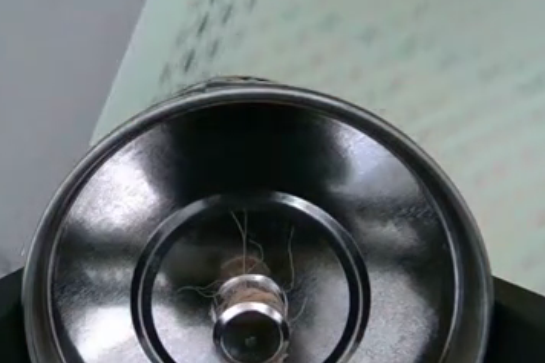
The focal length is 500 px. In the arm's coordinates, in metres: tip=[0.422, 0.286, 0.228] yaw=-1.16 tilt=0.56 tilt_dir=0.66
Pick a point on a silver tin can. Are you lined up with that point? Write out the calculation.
Silver tin can: at (256, 273)
Going straight down, the gripper lands at: (245, 279)
Gap right in the image: about 0.004 m
Gap up in the image: about 0.001 m
Image right, in the arm's axes = (cos(yaw), sin(yaw)) = (cos(-1.16), sin(-1.16)) = (0.399, -0.917)
Image up, in the arm's axes = (-sin(yaw), cos(yaw)) = (0.917, 0.399)
Move = gap right * image right + gap up * image up = 0.004 * (0.399, -0.917) + 0.001 * (0.917, 0.399) = (0.003, -0.003) m
Target = tip + move = (0.422, 0.286) + (0.003, -0.003) = (0.425, 0.283) m
Length of the move = sqrt(0.003^2 + (-0.003)^2) = 0.004 m
Lined up (within 0.02 m)? 0.004 < 0.02, so yes
